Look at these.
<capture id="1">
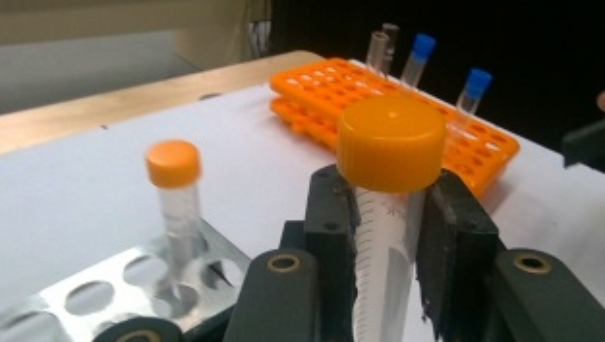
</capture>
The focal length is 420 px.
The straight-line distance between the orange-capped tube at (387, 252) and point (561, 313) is 3.9 cm.
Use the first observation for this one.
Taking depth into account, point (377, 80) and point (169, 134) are 23.5 cm apart.
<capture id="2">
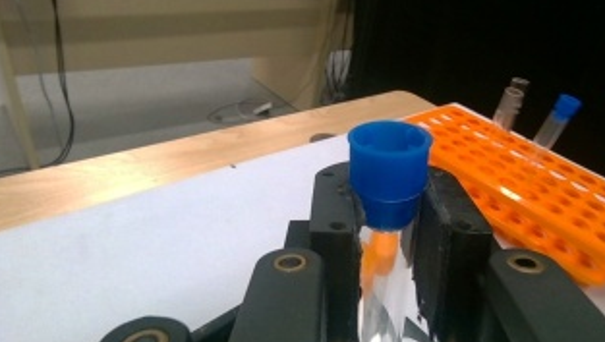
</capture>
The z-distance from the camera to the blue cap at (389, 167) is 9.0 cm.
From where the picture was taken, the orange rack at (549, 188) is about 36.6 cm away.
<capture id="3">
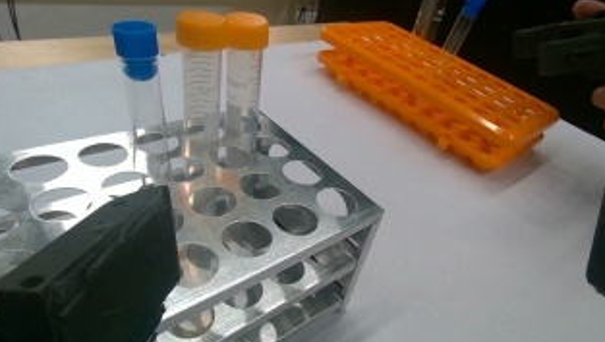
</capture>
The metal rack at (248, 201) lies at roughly 17.3 cm from the camera.
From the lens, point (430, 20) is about 42.1 cm away.
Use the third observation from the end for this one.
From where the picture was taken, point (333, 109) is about 40.8 cm away.
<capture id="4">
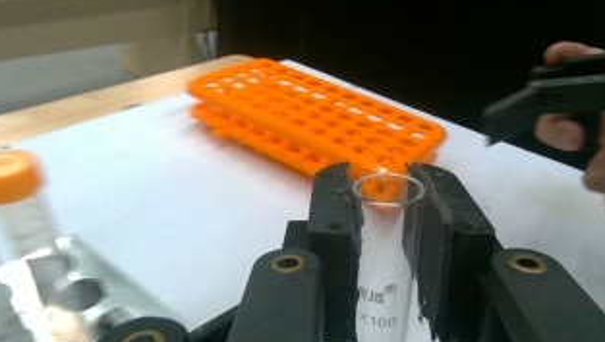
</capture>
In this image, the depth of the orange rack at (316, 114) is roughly 40.6 cm.
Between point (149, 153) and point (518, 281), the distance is 38.9 cm.
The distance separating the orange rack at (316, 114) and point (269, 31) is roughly 116.9 cm.
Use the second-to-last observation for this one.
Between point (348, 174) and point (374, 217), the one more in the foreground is point (374, 217).
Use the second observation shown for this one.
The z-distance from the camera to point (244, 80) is 230.4 cm.
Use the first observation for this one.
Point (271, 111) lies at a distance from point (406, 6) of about 91.6 cm.
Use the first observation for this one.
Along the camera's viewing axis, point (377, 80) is 48.4 cm out.
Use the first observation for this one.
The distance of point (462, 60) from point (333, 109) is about 87.8 cm.
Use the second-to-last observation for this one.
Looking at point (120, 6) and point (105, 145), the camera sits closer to point (105, 145).
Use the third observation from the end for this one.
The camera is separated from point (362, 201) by 9.6 cm.
